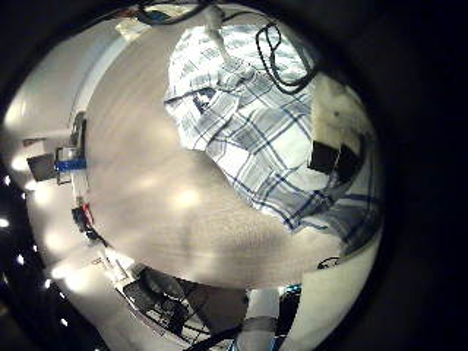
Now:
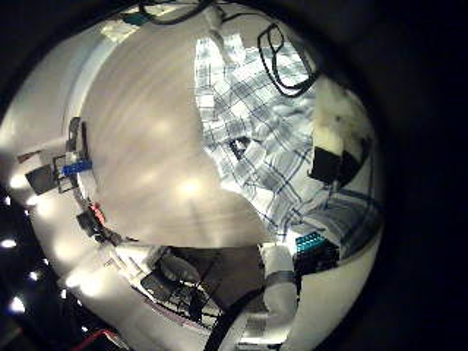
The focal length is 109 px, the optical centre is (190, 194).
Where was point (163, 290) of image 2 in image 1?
[145, 299]
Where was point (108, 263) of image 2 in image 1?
[97, 262]
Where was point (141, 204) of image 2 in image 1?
[122, 215]
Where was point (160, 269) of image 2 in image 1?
[144, 279]
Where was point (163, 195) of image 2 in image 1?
[142, 212]
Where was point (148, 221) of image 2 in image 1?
[128, 235]
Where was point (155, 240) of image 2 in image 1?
[135, 255]
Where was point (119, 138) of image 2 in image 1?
[110, 141]
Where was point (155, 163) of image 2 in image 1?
[137, 175]
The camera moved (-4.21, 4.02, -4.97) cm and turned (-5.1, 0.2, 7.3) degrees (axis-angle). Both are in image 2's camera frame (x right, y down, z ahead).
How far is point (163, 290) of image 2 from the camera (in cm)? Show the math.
Match in image 1: (145, 299)
Lens distortion: too large to triangulate
Depth ≈ 103.4 cm
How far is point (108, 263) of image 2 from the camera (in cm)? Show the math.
Match in image 1: (97, 262)
Lens distortion: too large to triangulate
Depth ≈ 282.4 cm
